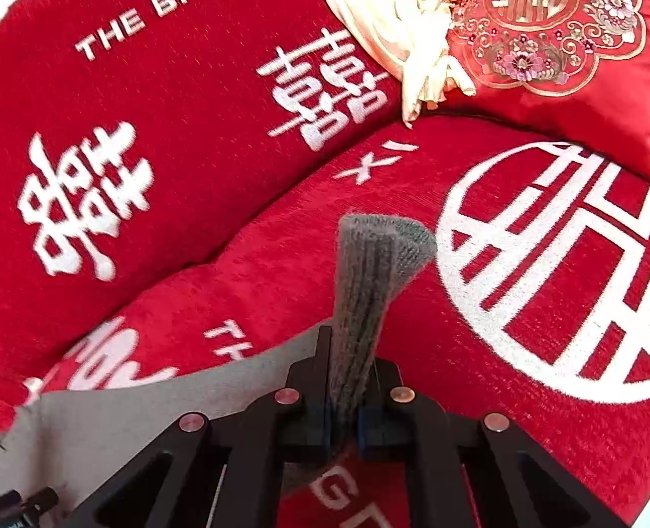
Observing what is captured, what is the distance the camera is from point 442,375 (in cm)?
16.5

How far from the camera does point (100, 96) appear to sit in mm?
269

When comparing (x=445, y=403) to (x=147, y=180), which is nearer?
(x=445, y=403)

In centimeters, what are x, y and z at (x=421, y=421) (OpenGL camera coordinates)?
(2.3, -3.8, -6.5)

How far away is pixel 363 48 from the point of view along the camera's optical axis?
356 millimetres

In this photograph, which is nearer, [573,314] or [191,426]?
[191,426]

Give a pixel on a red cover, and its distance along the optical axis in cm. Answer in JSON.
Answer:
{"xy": [575, 276], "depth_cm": 16.3}

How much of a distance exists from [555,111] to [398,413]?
1.192 feet

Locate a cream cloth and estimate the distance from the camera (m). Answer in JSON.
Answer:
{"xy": [399, 15], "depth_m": 0.322}

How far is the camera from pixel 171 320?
30.6cm

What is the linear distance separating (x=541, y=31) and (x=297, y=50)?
31.1cm

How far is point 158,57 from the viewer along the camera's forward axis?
0.931 ft

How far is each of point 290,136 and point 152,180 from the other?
179mm

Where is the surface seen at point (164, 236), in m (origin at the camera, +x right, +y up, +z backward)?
(-0.195, 0.033, -0.339)

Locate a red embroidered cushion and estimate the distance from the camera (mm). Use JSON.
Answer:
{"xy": [565, 45], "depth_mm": 195}

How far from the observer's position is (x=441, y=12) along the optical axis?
326mm

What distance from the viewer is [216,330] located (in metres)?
0.290

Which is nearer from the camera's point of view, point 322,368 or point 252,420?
point 252,420

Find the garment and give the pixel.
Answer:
(113, 412)

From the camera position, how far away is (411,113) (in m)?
0.390

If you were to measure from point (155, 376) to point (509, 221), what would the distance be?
34.2 centimetres
